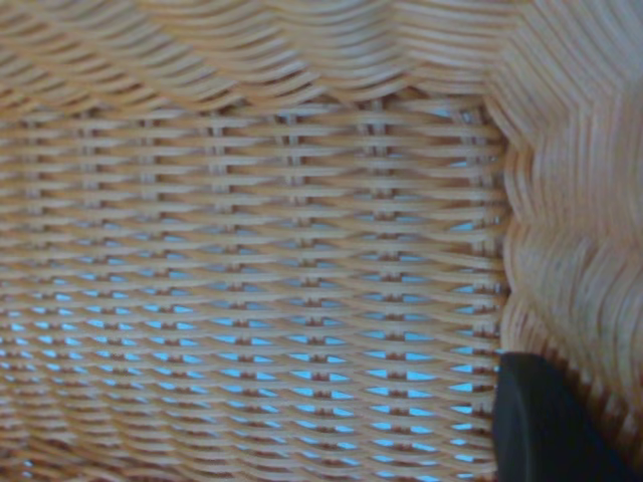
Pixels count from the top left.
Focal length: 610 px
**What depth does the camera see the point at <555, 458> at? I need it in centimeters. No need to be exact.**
9

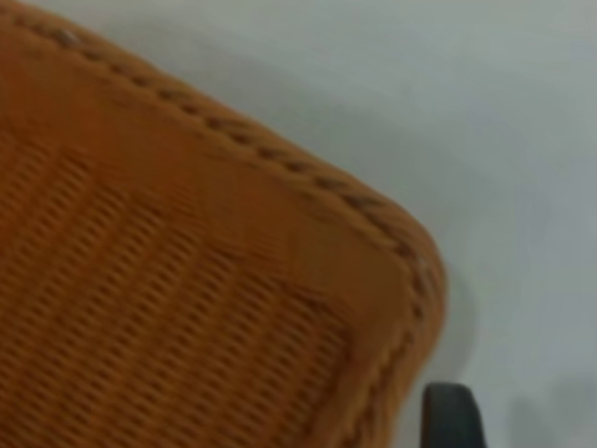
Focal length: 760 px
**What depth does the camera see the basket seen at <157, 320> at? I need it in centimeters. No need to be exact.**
34

